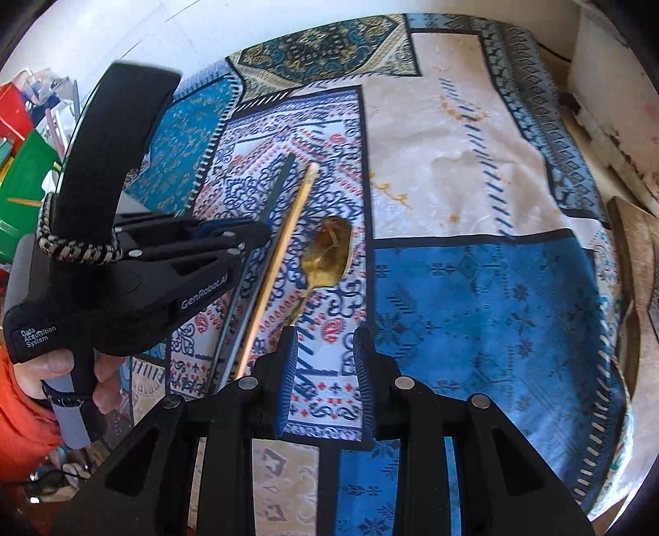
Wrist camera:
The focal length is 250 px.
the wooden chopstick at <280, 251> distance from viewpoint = 19cm
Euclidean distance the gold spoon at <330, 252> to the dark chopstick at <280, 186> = 9cm
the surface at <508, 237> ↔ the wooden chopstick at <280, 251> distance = 17cm
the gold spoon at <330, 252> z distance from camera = 17cm
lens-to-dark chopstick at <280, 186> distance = 21cm
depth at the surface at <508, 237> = 15cm
